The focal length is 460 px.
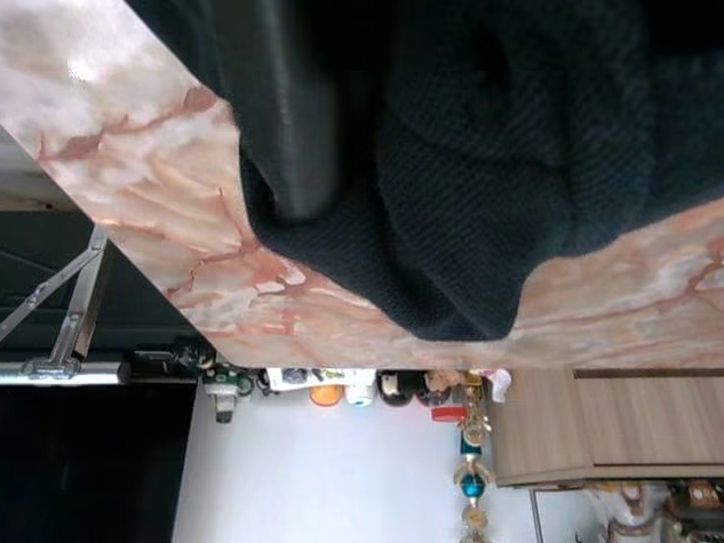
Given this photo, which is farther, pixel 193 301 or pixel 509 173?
pixel 193 301

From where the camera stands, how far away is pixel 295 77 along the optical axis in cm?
7.6

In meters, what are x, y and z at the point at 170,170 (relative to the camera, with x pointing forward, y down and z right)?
(0.294, -0.065, -0.122)

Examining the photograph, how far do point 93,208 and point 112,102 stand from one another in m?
0.110

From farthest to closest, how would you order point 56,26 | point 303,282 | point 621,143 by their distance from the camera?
point 303,282 > point 56,26 > point 621,143

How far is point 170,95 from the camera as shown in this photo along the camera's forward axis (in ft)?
0.785

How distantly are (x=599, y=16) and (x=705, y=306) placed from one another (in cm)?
60.0

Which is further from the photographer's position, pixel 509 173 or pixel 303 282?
pixel 303 282

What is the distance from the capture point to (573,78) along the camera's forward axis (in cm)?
6.3

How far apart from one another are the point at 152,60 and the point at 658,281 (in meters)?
0.489

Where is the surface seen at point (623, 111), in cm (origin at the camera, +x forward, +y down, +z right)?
(6.2, -2.2, 3.6)

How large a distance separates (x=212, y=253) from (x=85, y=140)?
0.505ft

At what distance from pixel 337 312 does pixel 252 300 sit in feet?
0.331

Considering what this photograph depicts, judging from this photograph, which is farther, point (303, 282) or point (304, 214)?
point (303, 282)

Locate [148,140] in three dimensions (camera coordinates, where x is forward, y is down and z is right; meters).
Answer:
(0.269, -0.077, -0.126)

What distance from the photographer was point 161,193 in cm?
31.7

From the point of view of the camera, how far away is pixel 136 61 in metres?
0.220

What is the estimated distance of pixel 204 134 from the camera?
0.264 meters

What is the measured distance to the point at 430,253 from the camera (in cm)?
7.0

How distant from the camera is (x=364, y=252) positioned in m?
0.078

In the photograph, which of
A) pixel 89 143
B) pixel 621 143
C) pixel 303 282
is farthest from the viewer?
pixel 303 282

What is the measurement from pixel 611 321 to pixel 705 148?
1.876 ft

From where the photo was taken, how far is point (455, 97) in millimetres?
64
